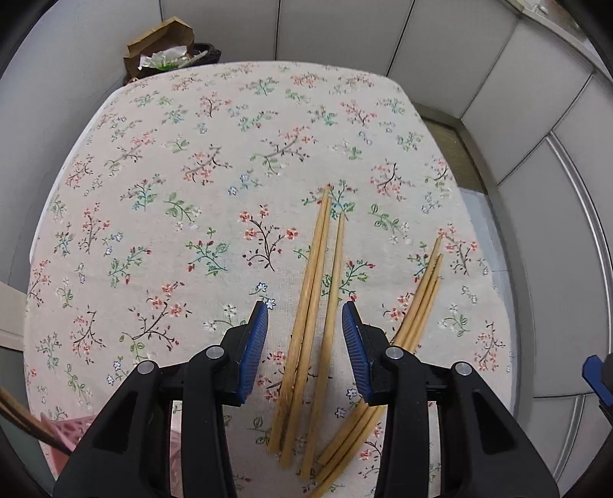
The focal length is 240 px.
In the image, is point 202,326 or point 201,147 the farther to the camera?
point 201,147

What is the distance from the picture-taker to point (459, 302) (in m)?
0.199

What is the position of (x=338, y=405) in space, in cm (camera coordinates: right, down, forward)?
(2.5, 12.1, 15.5)

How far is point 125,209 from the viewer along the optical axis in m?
0.194

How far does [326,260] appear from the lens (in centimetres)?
20.3

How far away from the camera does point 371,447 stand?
14.0 centimetres

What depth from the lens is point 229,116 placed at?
257mm

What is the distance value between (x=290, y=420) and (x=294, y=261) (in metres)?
0.131

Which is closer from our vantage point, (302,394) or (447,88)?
(302,394)

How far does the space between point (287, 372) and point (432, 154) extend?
1.031ft

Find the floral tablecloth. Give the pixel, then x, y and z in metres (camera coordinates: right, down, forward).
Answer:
(183, 160), at (-0.137, -0.101, 0.224)

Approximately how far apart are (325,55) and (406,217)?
29.10 inches

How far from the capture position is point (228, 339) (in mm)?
94

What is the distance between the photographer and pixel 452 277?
0.691ft

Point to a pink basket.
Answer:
(72, 433)

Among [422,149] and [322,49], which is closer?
[422,149]

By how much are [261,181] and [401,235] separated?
148 mm

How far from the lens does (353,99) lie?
0.297 metres

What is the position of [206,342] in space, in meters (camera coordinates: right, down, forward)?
(-0.079, 0.072, 0.164)
